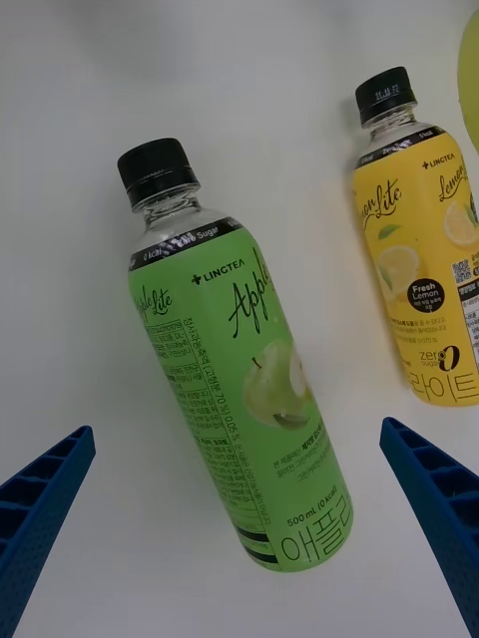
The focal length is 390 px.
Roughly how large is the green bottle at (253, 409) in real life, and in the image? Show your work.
True span ≈ 20.2 cm
Edge pixels: (140, 145), (319, 562)
Span in the image = √((319 − 140)² + (562 − 145)²) = 454 px
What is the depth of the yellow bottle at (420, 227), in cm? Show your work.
True span ≈ 20.2 cm
Edge pixels: (385, 72), (460, 405)
Span in the image = √((460 − 385)² + (405 − 72)²) = 341 px
Distance from the camera = focal length × true span ÷ span in the image = 390 × 20.2 ÷ 341 = 23.1 cm
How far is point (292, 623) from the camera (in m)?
0.252
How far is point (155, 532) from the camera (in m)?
0.210
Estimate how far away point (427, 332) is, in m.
0.238
